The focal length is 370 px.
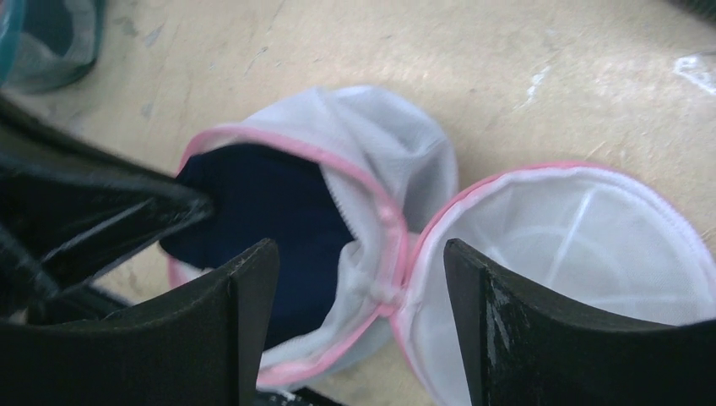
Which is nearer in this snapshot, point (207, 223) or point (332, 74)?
point (207, 223)

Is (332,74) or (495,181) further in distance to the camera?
(332,74)

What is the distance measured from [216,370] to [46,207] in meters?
0.12

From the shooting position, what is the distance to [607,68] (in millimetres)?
200

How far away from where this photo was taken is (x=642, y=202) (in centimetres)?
19.2

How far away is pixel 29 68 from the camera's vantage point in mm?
334

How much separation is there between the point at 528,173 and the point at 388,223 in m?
0.08

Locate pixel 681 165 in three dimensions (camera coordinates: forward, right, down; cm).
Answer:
(18.6, 16.3, -2.3)

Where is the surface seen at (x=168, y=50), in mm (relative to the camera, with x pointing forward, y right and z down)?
(335, -181, -146)

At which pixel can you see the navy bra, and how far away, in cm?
[270,203], 20.9 cm

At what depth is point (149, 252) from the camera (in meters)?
0.34

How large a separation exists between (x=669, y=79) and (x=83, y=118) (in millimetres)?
496

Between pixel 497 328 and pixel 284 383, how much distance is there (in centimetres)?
13.9

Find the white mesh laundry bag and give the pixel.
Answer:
(384, 126)

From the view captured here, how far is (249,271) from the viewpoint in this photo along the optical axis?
0.11m

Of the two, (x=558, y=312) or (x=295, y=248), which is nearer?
(x=558, y=312)

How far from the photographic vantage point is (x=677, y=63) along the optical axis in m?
0.19

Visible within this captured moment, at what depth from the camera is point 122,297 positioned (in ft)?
1.15

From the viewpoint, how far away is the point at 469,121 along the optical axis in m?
0.23
